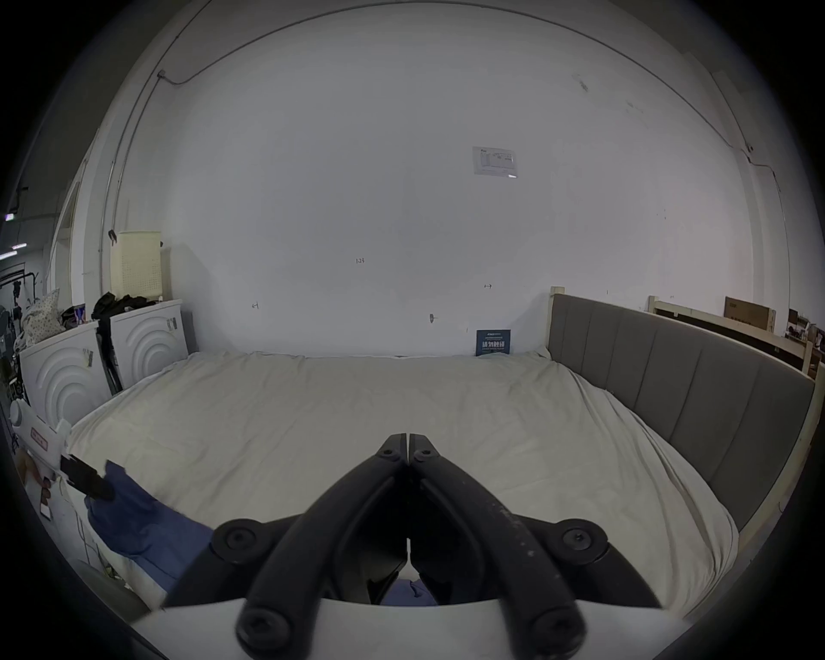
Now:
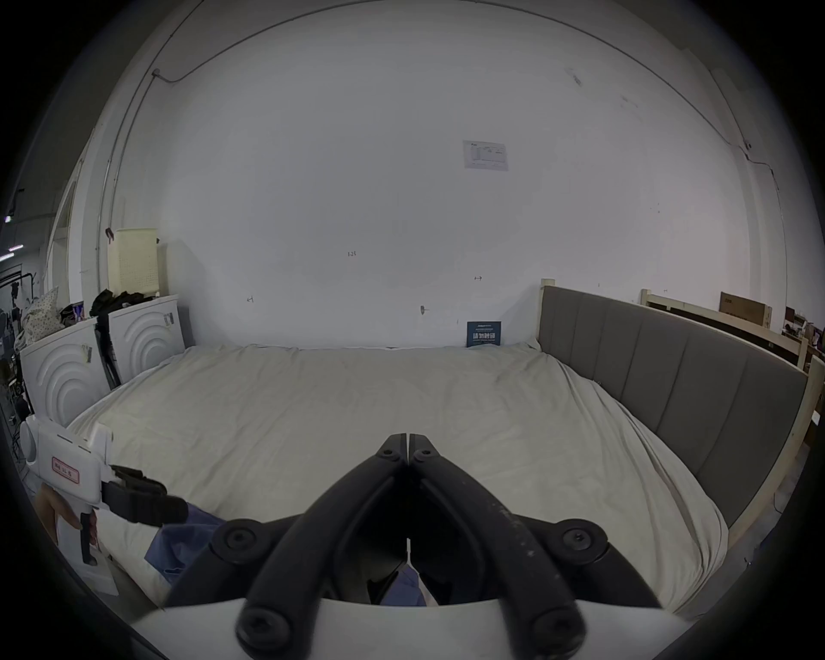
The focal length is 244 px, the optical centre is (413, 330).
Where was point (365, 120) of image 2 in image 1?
[373, 125]
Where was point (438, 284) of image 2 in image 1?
[448, 292]
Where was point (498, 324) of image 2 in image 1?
[507, 332]
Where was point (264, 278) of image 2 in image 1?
[269, 284]
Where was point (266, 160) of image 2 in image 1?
[272, 164]
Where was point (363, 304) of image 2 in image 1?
[371, 312]
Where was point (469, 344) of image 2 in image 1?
[479, 353]
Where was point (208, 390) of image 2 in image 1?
[212, 399]
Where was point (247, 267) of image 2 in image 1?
[252, 272]
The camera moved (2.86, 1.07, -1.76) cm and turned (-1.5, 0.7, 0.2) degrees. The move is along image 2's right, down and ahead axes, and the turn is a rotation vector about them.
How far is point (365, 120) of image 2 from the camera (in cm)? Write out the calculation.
In image 1: (373, 125)
Lens distortion: too large to triangulate
Depth: about 93.8 cm
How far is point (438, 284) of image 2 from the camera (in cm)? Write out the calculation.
In image 1: (448, 292)
Lens distortion: small
With the camera's turn undone = (448, 292) rotated by (1.5, -0.7, -0.2) degrees = (445, 285)
Parallax in x = 445 - 438 = 7 px, too small to triangulate
Depth: about 116.1 cm
